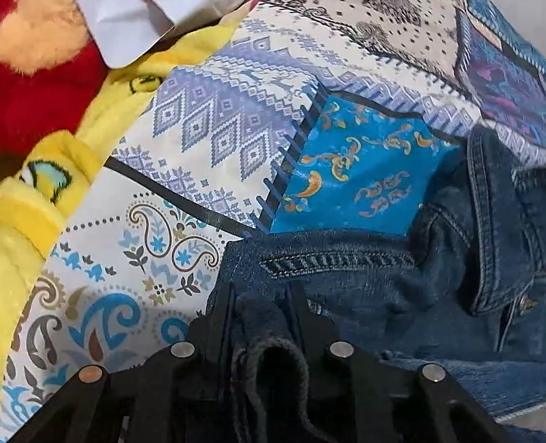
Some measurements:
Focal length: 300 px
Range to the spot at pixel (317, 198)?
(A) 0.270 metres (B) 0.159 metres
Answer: B
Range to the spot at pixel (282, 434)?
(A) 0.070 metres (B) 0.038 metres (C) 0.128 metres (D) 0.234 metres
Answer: A
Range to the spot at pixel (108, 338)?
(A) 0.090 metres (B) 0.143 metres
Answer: A
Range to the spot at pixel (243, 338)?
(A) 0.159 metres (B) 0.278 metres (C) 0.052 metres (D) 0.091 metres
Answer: D
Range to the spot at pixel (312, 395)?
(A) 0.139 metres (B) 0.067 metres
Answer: B
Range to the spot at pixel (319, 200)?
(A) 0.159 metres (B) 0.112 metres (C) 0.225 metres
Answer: A
